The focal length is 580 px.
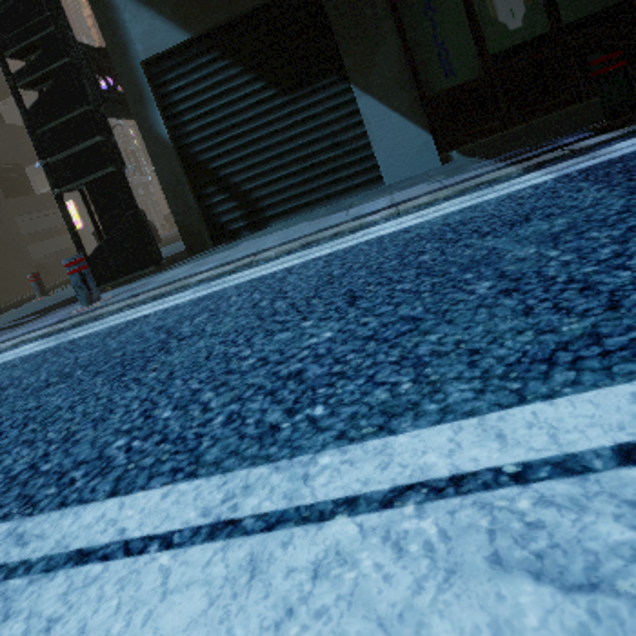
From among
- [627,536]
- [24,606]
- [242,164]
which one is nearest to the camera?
[627,536]

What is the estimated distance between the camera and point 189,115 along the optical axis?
707 centimetres

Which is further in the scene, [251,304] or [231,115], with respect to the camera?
[231,115]

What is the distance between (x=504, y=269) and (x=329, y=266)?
4.63 ft

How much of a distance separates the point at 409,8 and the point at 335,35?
0.94m

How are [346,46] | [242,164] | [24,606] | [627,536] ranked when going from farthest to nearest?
1. [242,164]
2. [346,46]
3. [24,606]
4. [627,536]

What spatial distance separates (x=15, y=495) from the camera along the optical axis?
1622 mm

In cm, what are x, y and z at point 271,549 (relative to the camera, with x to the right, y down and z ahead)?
(-9, 39, 103)

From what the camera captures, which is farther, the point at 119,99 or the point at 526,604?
the point at 119,99

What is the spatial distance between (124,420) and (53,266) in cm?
2220

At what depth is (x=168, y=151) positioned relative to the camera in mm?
7126

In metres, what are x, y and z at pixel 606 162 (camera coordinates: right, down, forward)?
(1.60, -0.90, 3.59)

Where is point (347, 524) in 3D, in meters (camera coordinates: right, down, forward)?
(0.04, 0.35, 1.03)

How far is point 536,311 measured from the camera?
170 cm

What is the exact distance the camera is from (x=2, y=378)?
3.66 meters

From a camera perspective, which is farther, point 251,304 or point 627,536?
point 251,304

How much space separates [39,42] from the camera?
681 cm

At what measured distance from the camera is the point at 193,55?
6858 mm

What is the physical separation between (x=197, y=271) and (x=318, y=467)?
4306 mm

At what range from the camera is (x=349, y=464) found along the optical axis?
1.22 meters

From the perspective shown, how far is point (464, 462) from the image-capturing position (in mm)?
1111

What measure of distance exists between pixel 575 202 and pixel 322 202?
15.2ft

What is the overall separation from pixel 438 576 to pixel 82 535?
814 millimetres
